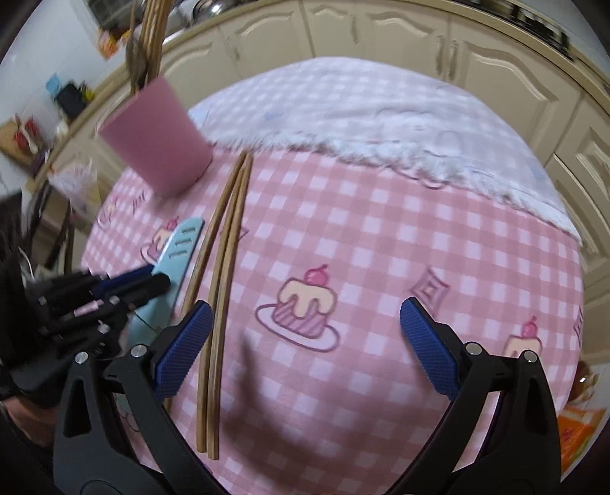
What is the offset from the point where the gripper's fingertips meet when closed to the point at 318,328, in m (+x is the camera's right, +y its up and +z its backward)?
(0.006, -0.019, -0.002)

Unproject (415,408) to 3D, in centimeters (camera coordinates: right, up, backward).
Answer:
(6.1, -9.9, -9.5)

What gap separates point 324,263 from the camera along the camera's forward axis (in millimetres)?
149

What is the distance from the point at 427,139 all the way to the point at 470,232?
0.09m

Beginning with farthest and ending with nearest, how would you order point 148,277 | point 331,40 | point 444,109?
point 331,40 → point 444,109 → point 148,277

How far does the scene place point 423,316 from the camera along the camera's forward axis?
9.0cm

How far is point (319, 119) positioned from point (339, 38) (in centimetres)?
96.7

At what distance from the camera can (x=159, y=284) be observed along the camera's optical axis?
0.14 meters

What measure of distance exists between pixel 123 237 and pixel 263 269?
187mm

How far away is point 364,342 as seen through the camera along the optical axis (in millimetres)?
122

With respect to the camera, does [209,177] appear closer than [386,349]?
No

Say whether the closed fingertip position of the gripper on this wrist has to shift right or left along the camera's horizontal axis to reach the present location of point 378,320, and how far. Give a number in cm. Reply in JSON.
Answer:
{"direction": "right", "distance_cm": 4.0}

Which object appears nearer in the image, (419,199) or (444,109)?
(419,199)

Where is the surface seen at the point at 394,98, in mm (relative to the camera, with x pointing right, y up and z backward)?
(93, 145, -208)

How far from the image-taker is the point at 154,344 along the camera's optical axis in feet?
0.22

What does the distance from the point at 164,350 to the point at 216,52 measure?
119.1 centimetres

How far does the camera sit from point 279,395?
116mm

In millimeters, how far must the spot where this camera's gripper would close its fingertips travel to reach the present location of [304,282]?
18

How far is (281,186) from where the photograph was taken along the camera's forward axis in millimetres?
185

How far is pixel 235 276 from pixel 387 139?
0.16 meters

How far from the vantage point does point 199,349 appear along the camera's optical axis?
9.1 centimetres

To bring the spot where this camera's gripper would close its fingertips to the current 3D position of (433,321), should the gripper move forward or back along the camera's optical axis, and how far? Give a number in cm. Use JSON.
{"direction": "back", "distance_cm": 4.5}

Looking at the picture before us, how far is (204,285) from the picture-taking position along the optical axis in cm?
15.9

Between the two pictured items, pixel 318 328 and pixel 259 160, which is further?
pixel 259 160

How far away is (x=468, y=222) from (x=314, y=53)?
4.340 feet

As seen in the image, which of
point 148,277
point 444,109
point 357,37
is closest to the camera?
point 148,277

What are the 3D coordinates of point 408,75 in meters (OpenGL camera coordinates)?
(0.126, 0.199, -0.226)
